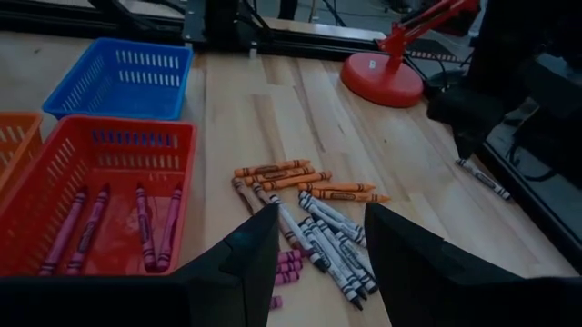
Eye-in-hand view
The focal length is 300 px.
> Is the red basket at [55, 149] farther from the camera than point [116, 96], or is it the other way around?
Point [116, 96] is further away.
> Which has the larger distance to the camera, point [47, 69] or point [216, 212]?
The farther one is point [47, 69].
> Along the viewing direction, how far away is point [182, 243]? Report lengths in inches.
Around 10.0 inches.
